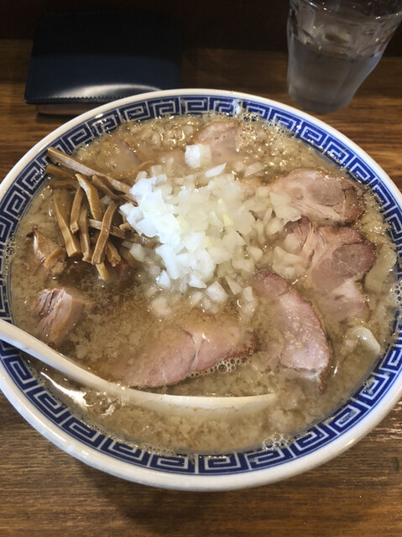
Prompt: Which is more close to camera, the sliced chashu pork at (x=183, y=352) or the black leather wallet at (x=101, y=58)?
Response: The sliced chashu pork

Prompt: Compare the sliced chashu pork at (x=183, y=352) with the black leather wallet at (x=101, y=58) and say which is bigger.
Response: The black leather wallet

